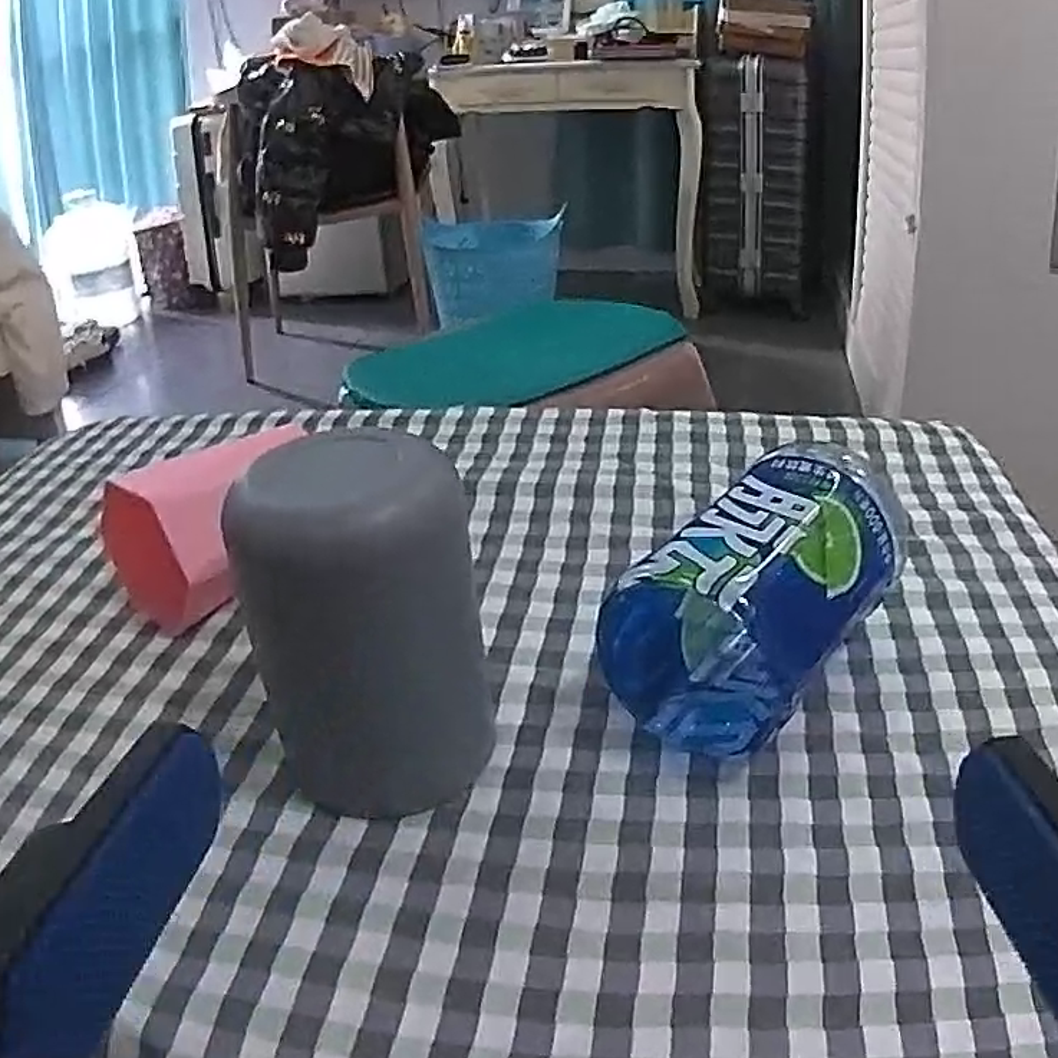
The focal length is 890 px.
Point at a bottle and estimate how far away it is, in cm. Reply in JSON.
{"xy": [715, 632], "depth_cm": 25.1}
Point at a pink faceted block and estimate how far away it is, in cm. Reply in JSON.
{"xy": [164, 516], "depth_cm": 31.6}
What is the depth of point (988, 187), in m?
1.105
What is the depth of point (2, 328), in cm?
145.8
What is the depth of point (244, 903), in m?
0.220
